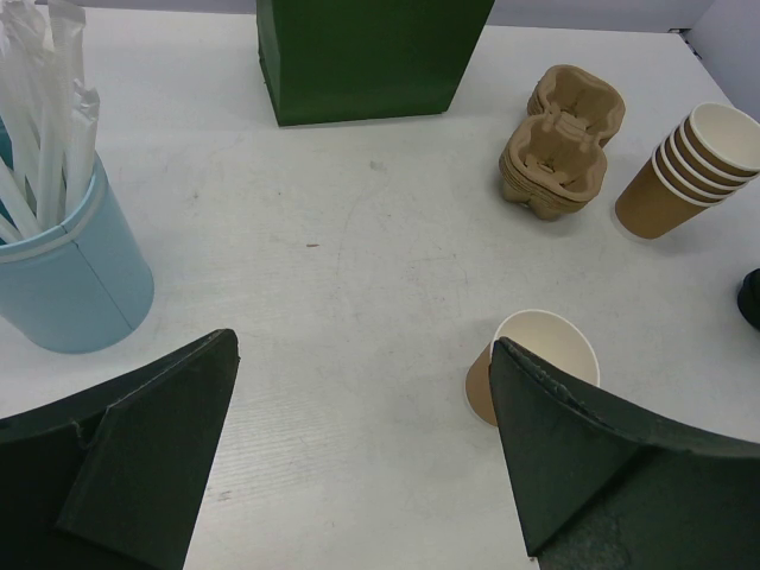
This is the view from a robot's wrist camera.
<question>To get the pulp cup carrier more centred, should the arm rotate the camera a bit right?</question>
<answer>yes</answer>
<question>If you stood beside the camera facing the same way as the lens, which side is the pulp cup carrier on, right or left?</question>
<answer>right</answer>
